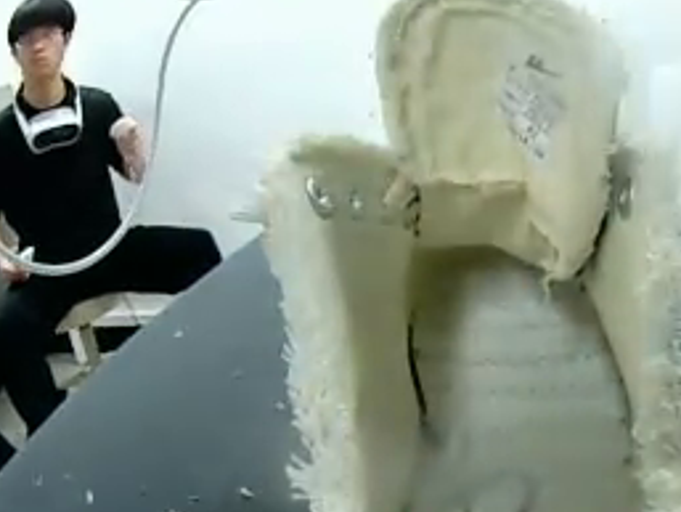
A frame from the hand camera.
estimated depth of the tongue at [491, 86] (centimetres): 16.7
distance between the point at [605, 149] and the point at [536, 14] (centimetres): 4.9
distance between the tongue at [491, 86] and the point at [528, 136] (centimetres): 2.0
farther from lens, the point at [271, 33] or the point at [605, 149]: point at [271, 33]
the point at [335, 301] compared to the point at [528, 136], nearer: point at [335, 301]
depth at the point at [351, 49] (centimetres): 157.1
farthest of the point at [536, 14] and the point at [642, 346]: point at [536, 14]
